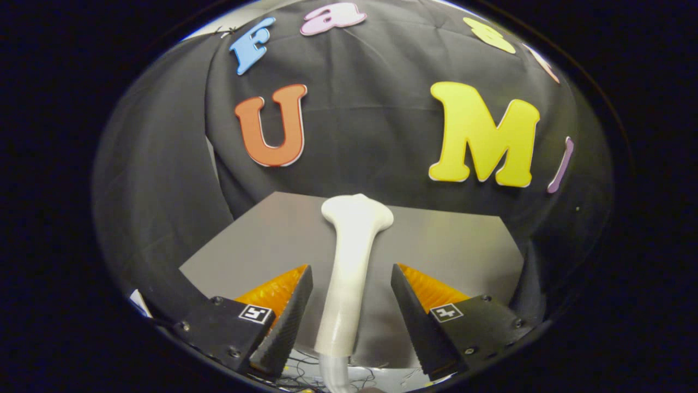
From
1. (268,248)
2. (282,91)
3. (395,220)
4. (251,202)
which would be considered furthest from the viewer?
(251,202)

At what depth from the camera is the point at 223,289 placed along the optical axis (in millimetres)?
128

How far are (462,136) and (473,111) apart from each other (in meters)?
0.091

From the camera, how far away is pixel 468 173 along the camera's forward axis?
1.269 feet

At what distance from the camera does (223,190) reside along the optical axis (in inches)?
22.15

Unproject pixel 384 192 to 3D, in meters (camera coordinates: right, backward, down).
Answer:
(0.080, -0.461, -0.018)

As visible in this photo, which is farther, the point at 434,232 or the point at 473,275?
the point at 434,232

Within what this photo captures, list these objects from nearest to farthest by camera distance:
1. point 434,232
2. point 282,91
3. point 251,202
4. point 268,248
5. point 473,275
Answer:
point 473,275 < point 268,248 < point 434,232 < point 282,91 < point 251,202

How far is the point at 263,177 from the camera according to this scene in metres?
0.500

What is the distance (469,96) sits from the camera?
283 mm

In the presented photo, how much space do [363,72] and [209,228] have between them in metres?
0.779

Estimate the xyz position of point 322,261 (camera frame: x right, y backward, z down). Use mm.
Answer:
(-36, -189, 82)

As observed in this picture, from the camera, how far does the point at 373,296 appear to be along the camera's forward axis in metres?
0.147

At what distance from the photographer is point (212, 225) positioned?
52.0 cm

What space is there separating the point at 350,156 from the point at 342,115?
12.1 centimetres

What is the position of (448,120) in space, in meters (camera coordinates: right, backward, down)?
(0.225, -0.333, -0.213)

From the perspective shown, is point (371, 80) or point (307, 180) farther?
point (307, 180)

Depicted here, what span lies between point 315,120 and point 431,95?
291 mm

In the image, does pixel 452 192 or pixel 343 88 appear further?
pixel 452 192

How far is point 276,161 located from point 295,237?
0.324m

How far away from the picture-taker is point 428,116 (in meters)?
0.337

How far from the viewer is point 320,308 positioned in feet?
0.427

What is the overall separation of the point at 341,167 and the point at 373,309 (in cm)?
37.8
